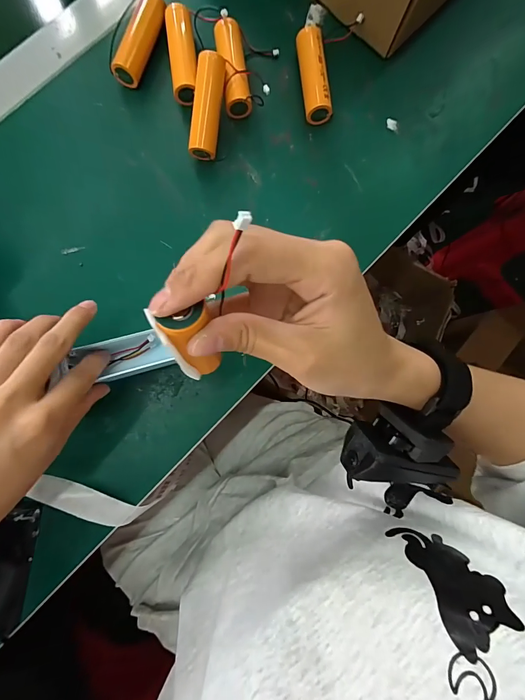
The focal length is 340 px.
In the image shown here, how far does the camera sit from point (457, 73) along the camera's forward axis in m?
0.316

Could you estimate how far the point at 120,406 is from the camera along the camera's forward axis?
0.266m

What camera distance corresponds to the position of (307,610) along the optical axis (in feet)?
0.637

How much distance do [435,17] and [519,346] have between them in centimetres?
78.8

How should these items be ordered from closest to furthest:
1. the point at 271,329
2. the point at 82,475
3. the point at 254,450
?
1. the point at 271,329
2. the point at 82,475
3. the point at 254,450

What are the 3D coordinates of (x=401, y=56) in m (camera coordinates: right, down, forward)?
(0.126, -0.266, 0.311)

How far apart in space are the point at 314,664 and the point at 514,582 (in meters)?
0.110

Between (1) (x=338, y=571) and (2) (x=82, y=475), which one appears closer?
(1) (x=338, y=571)

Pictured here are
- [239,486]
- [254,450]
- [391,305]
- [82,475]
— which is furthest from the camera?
[391,305]

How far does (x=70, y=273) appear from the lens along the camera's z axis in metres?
0.272

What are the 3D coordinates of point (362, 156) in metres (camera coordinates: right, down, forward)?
(0.087, -0.168, 0.299)

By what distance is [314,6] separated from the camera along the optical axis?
307 mm

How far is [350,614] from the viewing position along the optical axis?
0.182 metres

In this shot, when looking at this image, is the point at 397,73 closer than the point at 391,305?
Yes

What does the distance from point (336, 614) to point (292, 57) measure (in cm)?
41.6

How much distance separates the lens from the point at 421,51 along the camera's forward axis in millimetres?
313

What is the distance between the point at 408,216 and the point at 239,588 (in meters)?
0.330

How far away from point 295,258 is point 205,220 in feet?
0.602

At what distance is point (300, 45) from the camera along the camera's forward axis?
289 mm

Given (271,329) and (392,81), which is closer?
(271,329)

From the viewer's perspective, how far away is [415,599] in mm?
169

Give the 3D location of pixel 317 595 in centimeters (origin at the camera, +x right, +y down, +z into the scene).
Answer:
(3.2, 14.0, 19.7)

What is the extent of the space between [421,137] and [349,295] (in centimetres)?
25.6
